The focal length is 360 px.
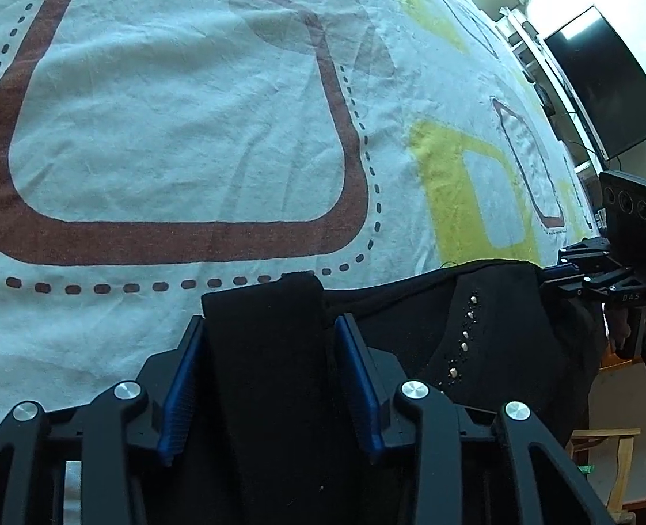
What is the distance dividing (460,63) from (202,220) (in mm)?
518

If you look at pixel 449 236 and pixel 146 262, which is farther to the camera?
pixel 449 236

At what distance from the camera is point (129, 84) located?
139 millimetres

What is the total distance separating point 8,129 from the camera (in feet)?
0.320

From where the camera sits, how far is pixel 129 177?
5.09 inches

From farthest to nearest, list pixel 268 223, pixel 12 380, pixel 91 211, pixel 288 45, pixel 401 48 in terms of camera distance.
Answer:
pixel 401 48 → pixel 288 45 → pixel 268 223 → pixel 91 211 → pixel 12 380

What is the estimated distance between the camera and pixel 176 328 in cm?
12.5

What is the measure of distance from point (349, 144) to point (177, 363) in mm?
175

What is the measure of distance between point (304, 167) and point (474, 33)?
2.651 feet

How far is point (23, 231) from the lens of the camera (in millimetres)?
97

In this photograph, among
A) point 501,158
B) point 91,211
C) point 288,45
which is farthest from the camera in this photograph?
point 501,158

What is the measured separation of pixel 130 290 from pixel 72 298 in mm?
23

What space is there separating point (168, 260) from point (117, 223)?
0.085ft

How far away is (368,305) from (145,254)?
109 mm

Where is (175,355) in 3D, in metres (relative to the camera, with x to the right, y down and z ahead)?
(-0.043, 0.028, 0.096)

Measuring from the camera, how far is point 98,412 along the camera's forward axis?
0.205 feet

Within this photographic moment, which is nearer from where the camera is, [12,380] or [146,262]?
[12,380]

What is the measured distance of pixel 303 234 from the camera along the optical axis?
17.5 cm

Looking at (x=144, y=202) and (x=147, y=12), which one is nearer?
(x=144, y=202)

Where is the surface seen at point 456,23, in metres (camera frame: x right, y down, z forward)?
(0.311, -0.500, 0.602)

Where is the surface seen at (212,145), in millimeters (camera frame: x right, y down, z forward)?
(-52, -56, 158)

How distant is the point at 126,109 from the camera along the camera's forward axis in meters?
0.135

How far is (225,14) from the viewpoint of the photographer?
7.57 inches
